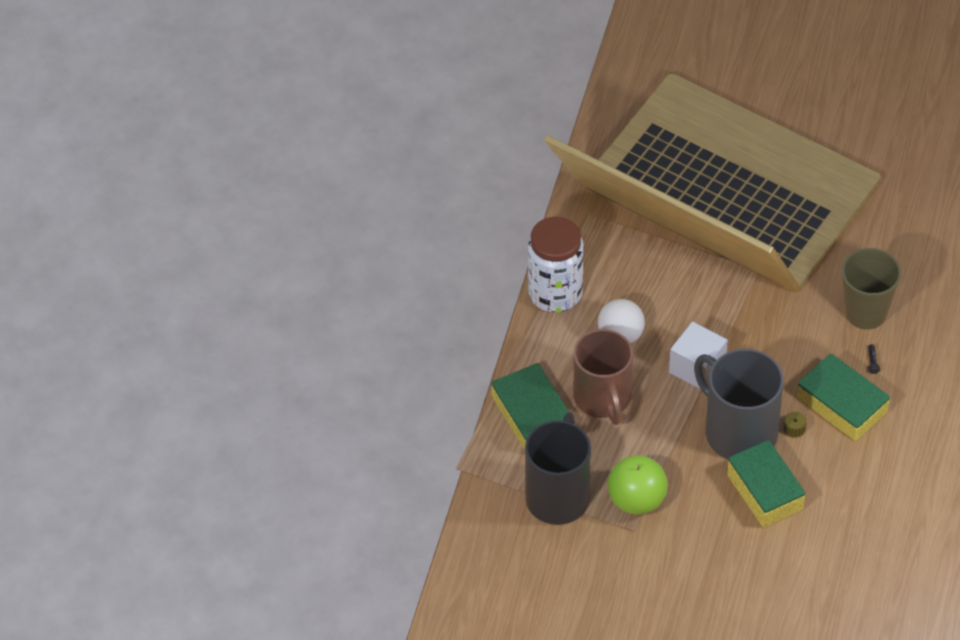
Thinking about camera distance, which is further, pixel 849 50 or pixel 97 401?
pixel 97 401

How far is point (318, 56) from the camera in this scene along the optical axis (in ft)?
17.489

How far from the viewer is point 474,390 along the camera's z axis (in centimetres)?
495.6

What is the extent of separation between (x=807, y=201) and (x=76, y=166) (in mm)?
1336

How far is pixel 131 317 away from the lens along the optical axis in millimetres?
5041

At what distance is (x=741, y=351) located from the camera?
4.093 meters

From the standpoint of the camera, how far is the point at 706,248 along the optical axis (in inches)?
170.04

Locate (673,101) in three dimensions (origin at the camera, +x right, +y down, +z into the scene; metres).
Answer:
(0.249, -0.281, 4.448)

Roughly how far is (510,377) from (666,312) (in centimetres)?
22.7

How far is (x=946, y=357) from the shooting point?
166.11 inches

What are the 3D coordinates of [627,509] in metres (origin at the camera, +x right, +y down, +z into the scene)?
(0.173, 0.222, 4.058)

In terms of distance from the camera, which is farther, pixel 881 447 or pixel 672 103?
pixel 672 103

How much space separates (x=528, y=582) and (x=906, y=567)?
0.442 metres

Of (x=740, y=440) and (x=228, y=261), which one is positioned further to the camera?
(x=228, y=261)

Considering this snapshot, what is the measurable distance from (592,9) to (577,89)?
6.44 inches

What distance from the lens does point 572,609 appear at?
13.172 feet

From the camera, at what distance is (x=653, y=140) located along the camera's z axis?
4.411m
